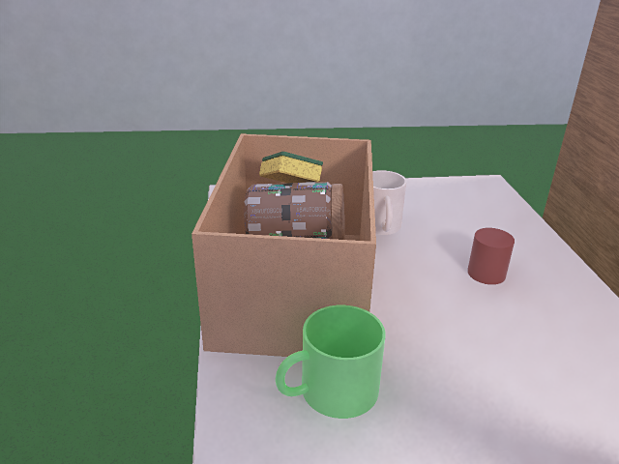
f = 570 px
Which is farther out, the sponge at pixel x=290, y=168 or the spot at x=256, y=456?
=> The sponge at pixel x=290, y=168.
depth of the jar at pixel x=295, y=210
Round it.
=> 74 centimeters.
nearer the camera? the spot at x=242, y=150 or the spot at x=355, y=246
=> The spot at x=355, y=246.
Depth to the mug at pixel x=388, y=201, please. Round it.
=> 90 centimeters.
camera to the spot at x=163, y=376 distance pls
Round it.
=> 165 centimeters.
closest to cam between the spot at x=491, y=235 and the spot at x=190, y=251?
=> The spot at x=491, y=235.
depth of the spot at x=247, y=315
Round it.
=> 67 centimeters.
